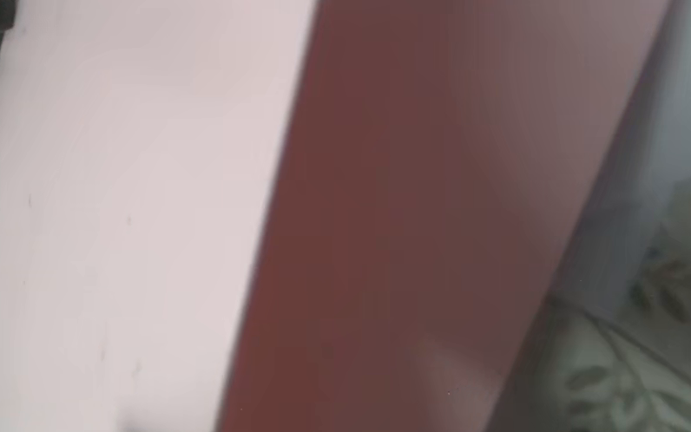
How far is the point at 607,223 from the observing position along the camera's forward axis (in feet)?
0.401

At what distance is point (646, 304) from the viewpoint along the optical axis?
11.9 cm

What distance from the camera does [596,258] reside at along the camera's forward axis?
0.123m

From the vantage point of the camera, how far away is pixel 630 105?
12.0 centimetres

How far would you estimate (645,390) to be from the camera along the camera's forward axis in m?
0.119

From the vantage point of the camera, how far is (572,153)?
12.4cm

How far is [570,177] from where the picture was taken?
4.91 inches
